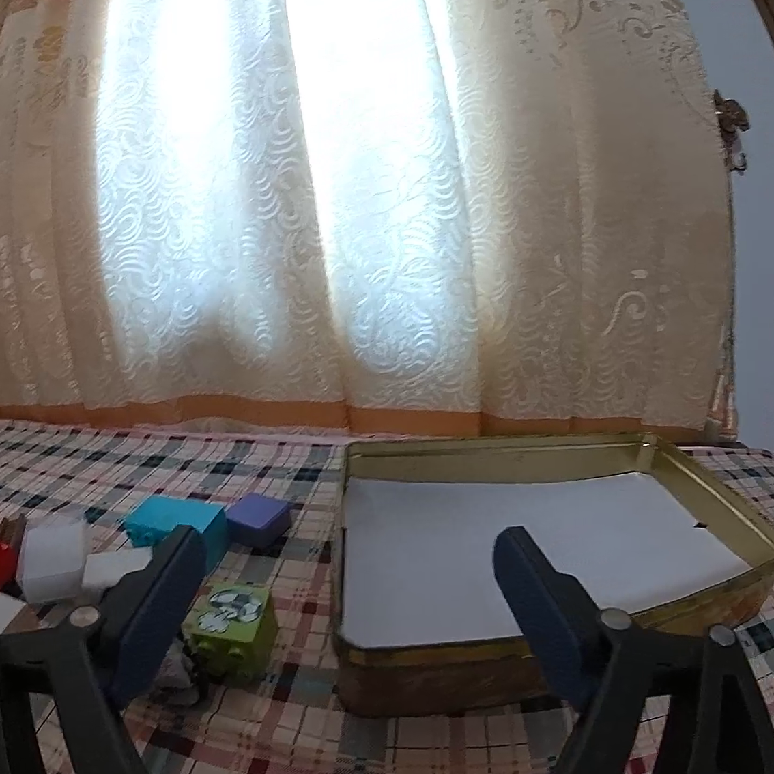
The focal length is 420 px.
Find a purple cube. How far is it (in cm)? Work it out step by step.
Position in the image: (260, 519)
Edges: (226, 521), (291, 521)
Span in the image = 291 - 226 = 65 px
Physical span: about 4.6 cm
Distance = focal length * physical span / span in the image = 420 * 4.6 / 65 = 29.7 cm
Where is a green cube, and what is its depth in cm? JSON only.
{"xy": [231, 620], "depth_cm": 17.6}
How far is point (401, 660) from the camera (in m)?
0.136
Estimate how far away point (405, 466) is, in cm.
32.8
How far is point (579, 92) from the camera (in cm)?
27.2
